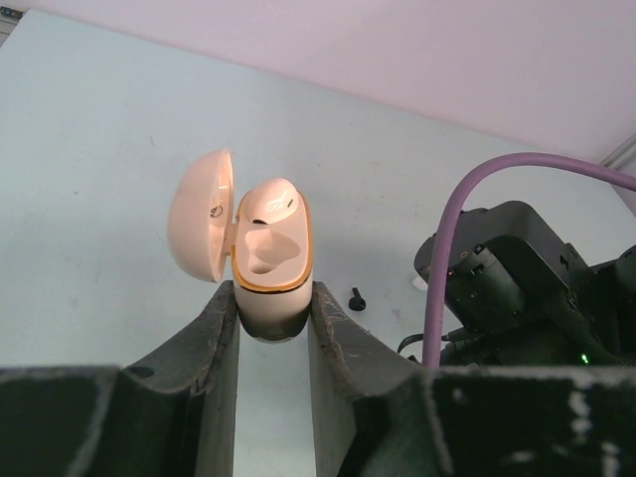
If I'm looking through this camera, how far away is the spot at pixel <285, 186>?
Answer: 5.0 inches
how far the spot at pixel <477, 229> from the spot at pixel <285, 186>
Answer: 5.9 inches
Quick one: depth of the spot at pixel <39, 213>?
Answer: 15.5 inches
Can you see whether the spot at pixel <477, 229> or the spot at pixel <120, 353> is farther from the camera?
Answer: the spot at pixel <120, 353>
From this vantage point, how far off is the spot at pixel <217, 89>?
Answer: 24.7 inches
